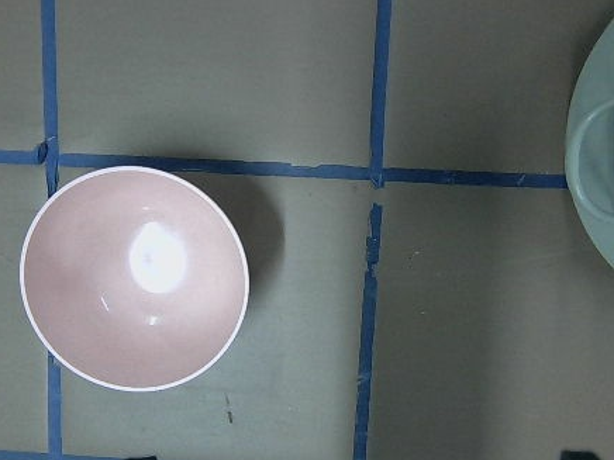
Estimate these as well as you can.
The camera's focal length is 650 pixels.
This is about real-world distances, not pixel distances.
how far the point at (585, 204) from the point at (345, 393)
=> approx 236 mm
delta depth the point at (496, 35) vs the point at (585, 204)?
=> Roughly 109 mm.
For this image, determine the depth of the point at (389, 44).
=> 463 mm from the camera.
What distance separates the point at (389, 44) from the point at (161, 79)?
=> roughly 165 mm
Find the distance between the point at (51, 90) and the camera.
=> Around 474 mm.
